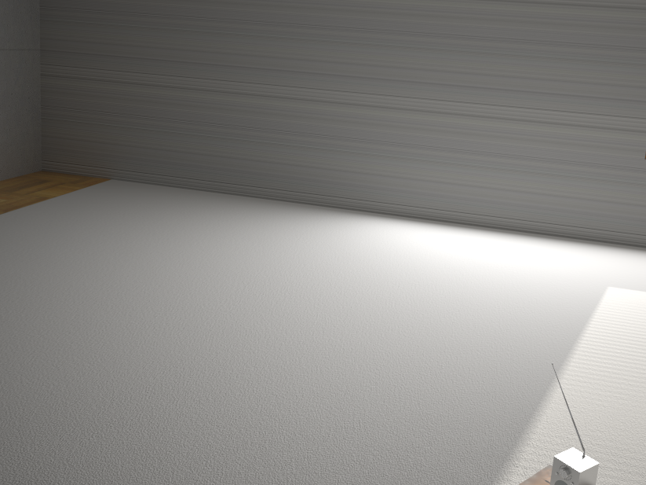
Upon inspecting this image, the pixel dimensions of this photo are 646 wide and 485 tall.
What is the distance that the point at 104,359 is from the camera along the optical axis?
2.96 metres

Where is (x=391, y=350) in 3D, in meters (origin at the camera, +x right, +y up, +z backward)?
(0.31, -0.49, -3.21)

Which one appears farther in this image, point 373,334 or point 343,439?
point 373,334

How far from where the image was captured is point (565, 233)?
17.4 feet

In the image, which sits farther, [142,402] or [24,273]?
[24,273]

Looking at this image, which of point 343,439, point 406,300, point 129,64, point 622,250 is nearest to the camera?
point 343,439

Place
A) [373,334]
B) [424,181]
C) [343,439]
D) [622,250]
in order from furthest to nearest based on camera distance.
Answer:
[424,181]
[622,250]
[373,334]
[343,439]

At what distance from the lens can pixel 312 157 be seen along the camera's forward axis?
5684 millimetres

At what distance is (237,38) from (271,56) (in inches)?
13.0

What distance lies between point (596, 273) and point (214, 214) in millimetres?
2743

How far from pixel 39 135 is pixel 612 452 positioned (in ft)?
18.0

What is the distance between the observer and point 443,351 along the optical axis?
10.6 feet

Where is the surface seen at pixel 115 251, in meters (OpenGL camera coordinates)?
(-1.27, -0.05, -4.31)

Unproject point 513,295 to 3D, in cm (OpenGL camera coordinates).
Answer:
(110, -30, -400)

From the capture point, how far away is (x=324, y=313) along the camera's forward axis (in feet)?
11.8

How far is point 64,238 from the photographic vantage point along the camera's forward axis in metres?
4.50

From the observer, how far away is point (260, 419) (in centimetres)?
260

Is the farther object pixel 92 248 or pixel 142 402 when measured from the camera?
pixel 92 248

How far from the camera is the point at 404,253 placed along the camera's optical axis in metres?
4.65

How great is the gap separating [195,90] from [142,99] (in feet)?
1.67

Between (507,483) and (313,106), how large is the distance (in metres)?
3.82

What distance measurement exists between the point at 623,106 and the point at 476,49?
1.15 meters

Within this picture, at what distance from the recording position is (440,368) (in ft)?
10.1
